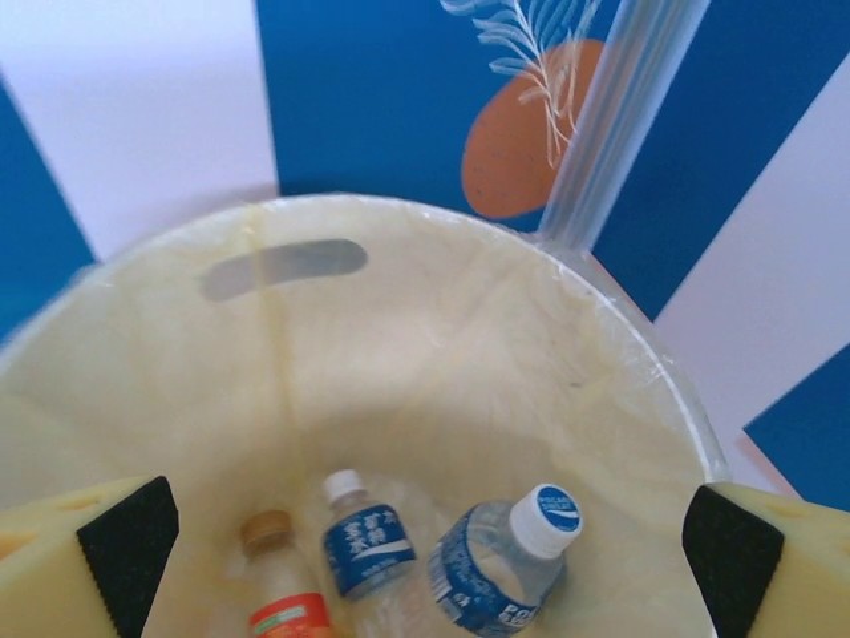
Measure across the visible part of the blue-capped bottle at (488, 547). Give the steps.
Actual span ≈ 5.9 cm
Opposite edges: (455, 525), (551, 589)
Span in the image = √((551 − 455)² + (589 − 525)²) = 115 px
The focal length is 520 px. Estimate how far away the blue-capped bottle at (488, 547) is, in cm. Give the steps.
Depth = focal length × actual span ÷ span in the image = 520 × 5.9 ÷ 115 = 26.7 cm
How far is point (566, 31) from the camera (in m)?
0.359
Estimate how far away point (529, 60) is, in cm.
36.5
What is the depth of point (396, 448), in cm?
41.8
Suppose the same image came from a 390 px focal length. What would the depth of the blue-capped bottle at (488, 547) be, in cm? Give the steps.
Depth = focal length × actual span ÷ span in the image = 390 × 5.9 ÷ 115 = 20.0 cm
